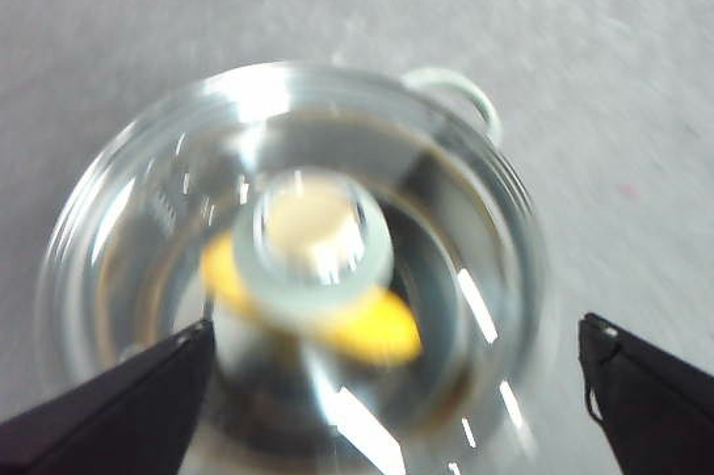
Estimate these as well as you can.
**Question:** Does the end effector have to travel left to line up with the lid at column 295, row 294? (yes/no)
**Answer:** Yes.

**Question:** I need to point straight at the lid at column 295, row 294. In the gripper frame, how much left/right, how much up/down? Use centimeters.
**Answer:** left by 4 and down by 5

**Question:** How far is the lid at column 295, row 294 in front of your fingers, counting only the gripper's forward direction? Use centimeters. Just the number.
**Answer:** 12

